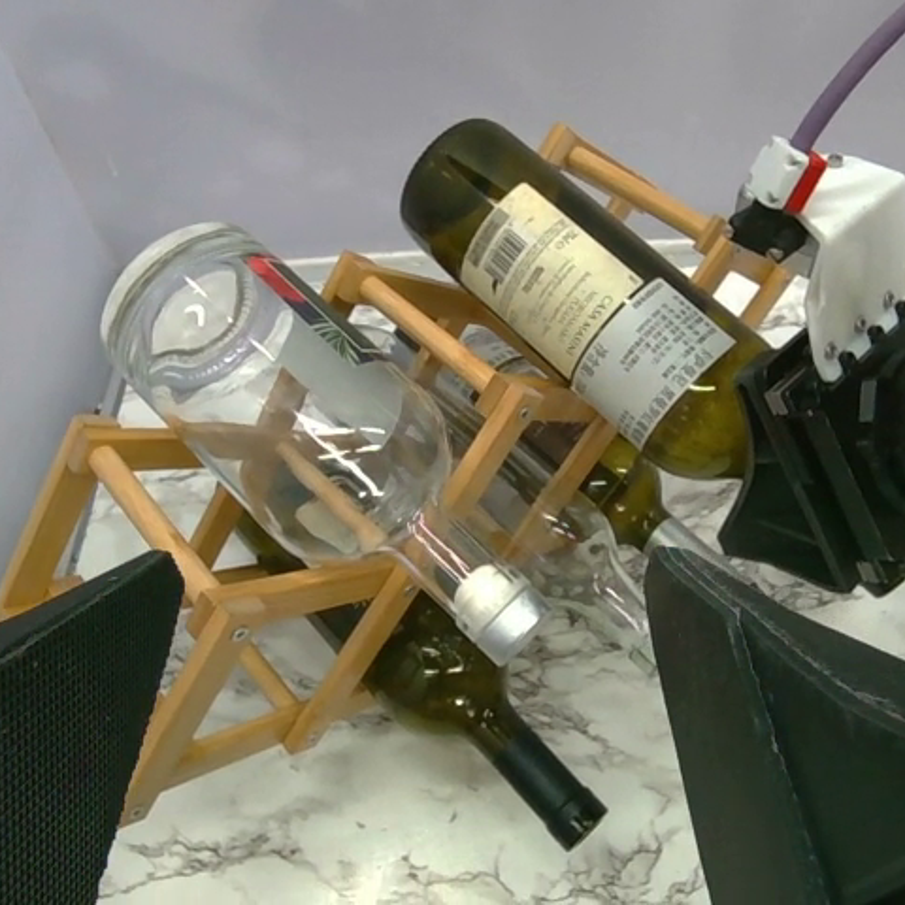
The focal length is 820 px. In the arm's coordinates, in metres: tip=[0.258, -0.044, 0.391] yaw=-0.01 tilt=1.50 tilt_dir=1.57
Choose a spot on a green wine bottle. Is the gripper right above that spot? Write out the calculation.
Green wine bottle: pixel (434, 679)
Spot straight below the gripper: (465, 892)
Offset right in the picture ≈ -0.012 m
Offset up in the picture ≈ 0.087 m
Picture right, in the arm's axes = (cos(yaw), sin(yaw)) = (cos(-0.01), sin(-0.01)) = (1.000, -0.010)
Picture up, in the arm's axes = (-sin(yaw), cos(yaw)) = (0.010, 1.000)
Move = offset right × picture right + offset up × picture up = -0.012 × (1.000, -0.010) + 0.087 × (0.010, 1.000) = (-0.011, 0.087) m
Goal = tip + move = (0.258, -0.044) + (-0.011, 0.087) = (0.247, 0.043) m
Length of the move = √((-0.011)² + 0.087²) = 0.088 m
Lined up (within 0.02 m)? 0.088 ≥ 0.02, so no
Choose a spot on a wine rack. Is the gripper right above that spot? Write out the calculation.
Wine rack: pixel (234, 598)
Spot straight below the gripper: (465, 892)
Offset right in the picture ≈ -0.081 m
Offset up in the picture ≈ 0.068 m
Picture right, in the arm's axes = (cos(yaw), sin(yaw)) = (cos(-0.01), sin(-0.01)) = (1.000, -0.010)
Picture up, in the arm's axes = (-sin(yaw), cos(yaw)) = (0.010, 1.000)
Move = offset right × picture right + offset up × picture up = -0.081 × (1.000, -0.010) + 0.068 × (0.010, 1.000) = (-0.080, 0.069) m
Goal = tip + move = (0.258, -0.044) + (-0.080, 0.069) = (0.178, 0.025) m
Length of the move = √((-0.080)² + 0.069²) = 0.106 m
Lined up (within 0.02 m)? 0.106 ≥ 0.02, so no
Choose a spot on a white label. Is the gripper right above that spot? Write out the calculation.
White label: pixel (628, 340)
Spot straight below the gripper: (465, 892)
Offset right in the picture ≈ 0.080 m
Offset up in the picture ≈ 0.179 m
Picture right, in the arm's axes = (cos(yaw), sin(yaw)) = (cos(-0.01), sin(-0.01)) = (1.000, -0.010)
Picture up, in the arm's axes = (-sin(yaw), cos(yaw)) = (0.010, 1.000)
Move = offset right × picture right + offset up × picture up = 0.080 × (1.000, -0.010) + 0.179 × (0.010, 1.000) = (0.082, 0.178) m
Goal = tip + move = (0.258, -0.044) + (0.082, 0.178) = (0.340, 0.134) m
Length of the move = √(0.082² + 0.178²) = 0.196 m
Lined up (within 0.02 m)? 0.196 ≥ 0.02, so no
